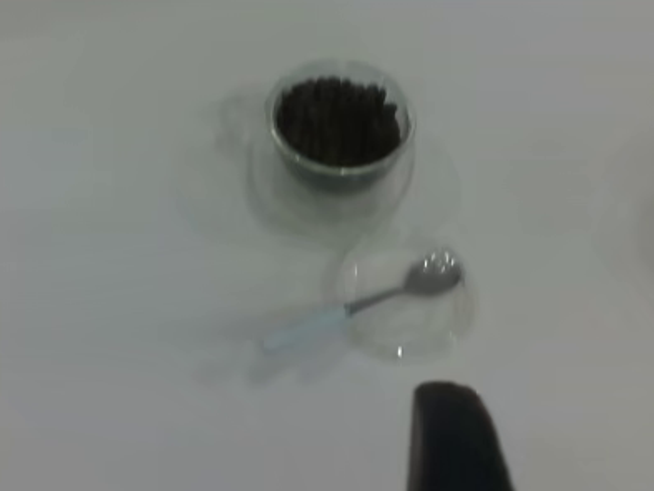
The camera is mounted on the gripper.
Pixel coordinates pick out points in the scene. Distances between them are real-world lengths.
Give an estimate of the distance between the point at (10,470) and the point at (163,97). 27.2 cm
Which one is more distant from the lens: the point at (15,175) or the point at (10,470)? the point at (15,175)
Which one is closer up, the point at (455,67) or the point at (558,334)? the point at (558,334)
